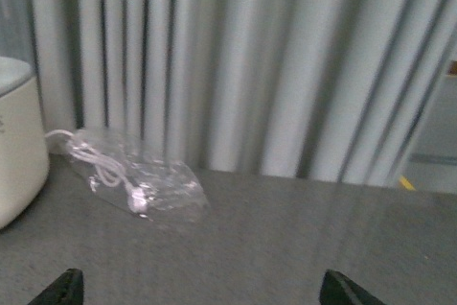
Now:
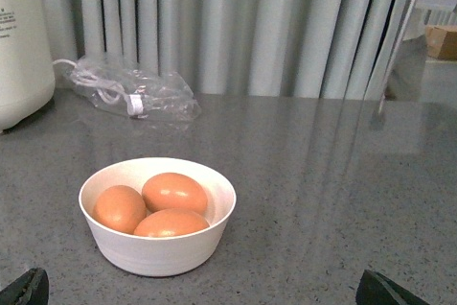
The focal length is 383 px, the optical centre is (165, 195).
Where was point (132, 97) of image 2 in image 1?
[134, 193]
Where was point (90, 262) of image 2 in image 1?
out of view
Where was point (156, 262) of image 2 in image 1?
out of view
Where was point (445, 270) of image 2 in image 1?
out of view
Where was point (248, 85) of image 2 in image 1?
[261, 164]
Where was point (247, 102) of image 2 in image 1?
[258, 184]
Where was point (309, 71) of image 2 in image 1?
[330, 153]
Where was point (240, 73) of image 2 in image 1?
[254, 148]
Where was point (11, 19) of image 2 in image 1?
out of view
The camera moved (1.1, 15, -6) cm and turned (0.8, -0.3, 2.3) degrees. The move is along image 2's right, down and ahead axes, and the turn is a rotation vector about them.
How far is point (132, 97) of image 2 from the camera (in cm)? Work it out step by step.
In image 1: (134, 193)
Lens distortion: small
Corrected for the turn = (134, 193) rotated by (-0.8, 0.3, -2.3) degrees = (136, 200)
Shift in y = 200 - 97 = 103 px
Pixels from centre = 200 - 195 = 5 px
Depth = (focal length * move down - pixels from centre * move ahead) / shift = (383 * 15 - 5 * (-6)) / 103 = (5745 - (-30)) / 103 = 5775 / 103 = 56.1 cm
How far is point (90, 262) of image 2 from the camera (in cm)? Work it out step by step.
In image 1: out of view, so can't triangulate
Depth ≈ 29.4 cm
